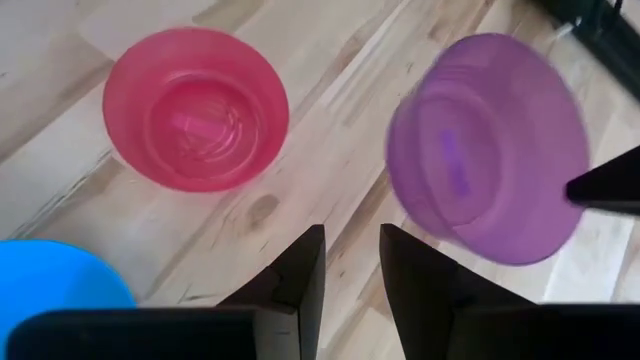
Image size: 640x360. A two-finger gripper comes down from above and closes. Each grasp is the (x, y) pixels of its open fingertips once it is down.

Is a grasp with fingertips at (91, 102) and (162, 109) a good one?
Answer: Yes

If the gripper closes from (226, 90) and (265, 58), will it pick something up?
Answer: Yes

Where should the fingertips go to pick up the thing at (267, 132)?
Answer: [[216, 91], [232, 32]]

